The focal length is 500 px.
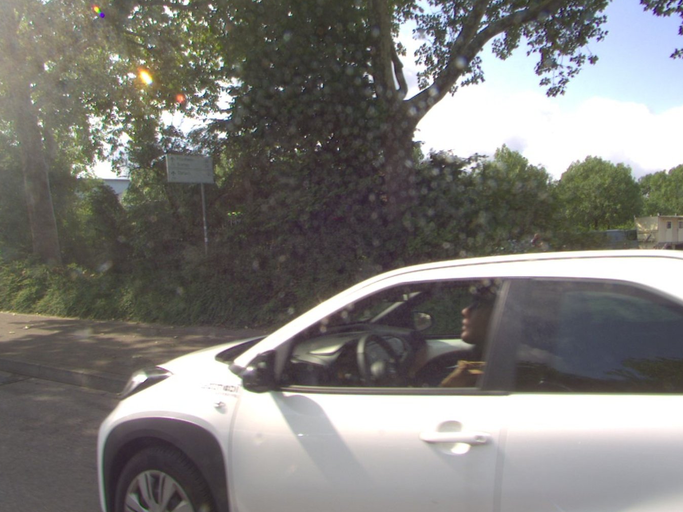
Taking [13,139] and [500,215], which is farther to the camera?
[13,139]

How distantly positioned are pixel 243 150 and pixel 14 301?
7889 millimetres

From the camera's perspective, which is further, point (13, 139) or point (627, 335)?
point (13, 139)

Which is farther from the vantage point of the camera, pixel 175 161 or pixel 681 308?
pixel 175 161

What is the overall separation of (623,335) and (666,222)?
175ft

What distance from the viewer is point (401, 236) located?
8.36 metres

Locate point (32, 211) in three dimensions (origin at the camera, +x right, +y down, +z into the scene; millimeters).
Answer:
(-9324, -1298, 14801)

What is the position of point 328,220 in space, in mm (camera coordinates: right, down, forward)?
(-263, -699, 10129)

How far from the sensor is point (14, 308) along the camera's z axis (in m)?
12.9

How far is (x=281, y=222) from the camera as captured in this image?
370 inches

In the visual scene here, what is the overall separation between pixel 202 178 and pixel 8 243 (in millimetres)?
9358

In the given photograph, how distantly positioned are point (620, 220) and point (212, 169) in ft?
162

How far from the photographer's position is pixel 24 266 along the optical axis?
556 inches

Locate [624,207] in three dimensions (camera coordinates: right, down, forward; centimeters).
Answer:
(2599, -427, 4616)

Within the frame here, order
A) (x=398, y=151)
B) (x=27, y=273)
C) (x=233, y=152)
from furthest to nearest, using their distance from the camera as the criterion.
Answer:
1. (x=27, y=273)
2. (x=233, y=152)
3. (x=398, y=151)

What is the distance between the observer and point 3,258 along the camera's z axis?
14.5 m

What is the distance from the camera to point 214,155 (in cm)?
1181

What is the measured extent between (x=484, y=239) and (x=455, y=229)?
0.74 m

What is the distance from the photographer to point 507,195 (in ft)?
24.2

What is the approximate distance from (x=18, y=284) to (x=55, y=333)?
5596 mm

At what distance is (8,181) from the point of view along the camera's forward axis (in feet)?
53.0

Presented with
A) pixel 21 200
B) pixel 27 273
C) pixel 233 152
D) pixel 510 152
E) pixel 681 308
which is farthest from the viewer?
pixel 510 152

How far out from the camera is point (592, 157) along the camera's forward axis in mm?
57074
